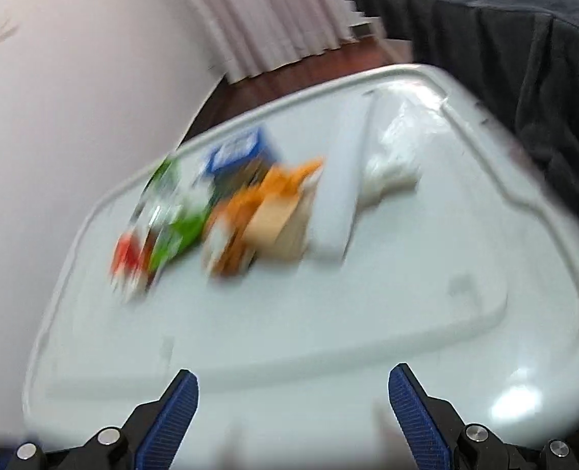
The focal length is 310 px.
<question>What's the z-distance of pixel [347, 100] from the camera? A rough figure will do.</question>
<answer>37 cm</answer>
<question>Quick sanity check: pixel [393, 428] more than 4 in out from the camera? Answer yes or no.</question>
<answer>yes</answer>
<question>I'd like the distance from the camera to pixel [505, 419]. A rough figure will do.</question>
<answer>11 cm</answer>
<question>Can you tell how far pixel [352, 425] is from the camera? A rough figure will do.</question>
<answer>14 cm</answer>
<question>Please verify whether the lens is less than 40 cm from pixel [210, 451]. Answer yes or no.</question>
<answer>yes</answer>
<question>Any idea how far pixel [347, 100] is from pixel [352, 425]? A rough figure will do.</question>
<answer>36 cm</answer>
